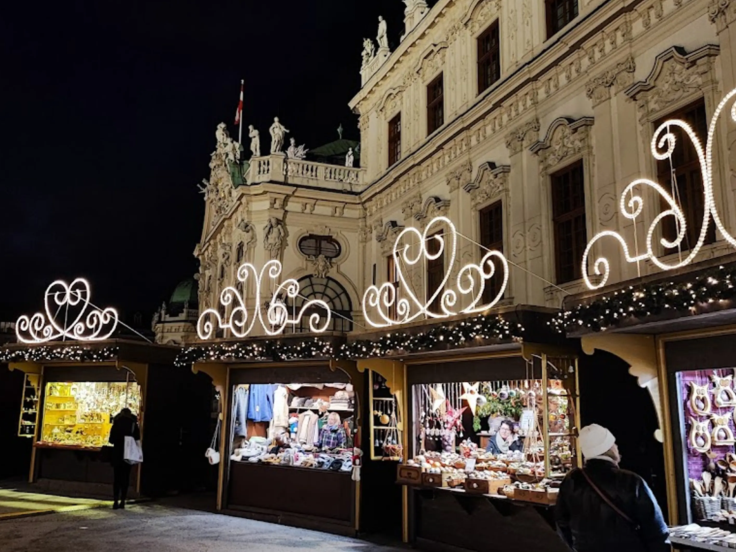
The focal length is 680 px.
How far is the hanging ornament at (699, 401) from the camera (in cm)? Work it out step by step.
Edges: (700, 384), (700, 416)
Physical span ≈ 33.5 cm
Span in pixels = 416 - 384 = 32 px
Distance = focal length × physical span / span in pixels = 680 × 33.5 / 32 = 711.9 cm
